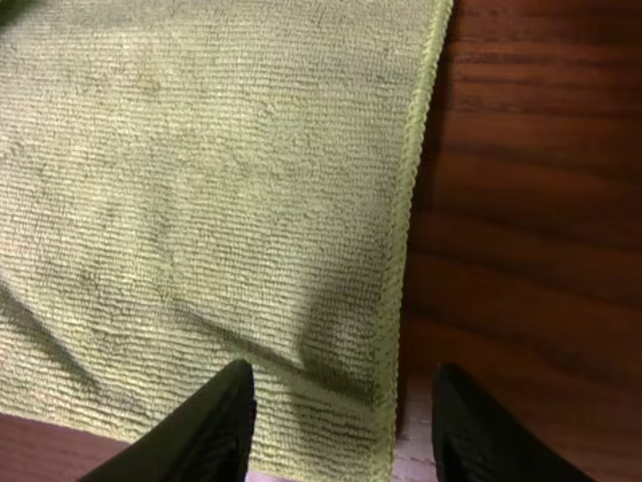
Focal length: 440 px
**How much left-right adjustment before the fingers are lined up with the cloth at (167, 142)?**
Left 58 mm.

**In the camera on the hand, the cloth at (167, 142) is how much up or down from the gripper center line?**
Up 41 mm.

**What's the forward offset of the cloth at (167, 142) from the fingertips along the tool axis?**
71 mm.

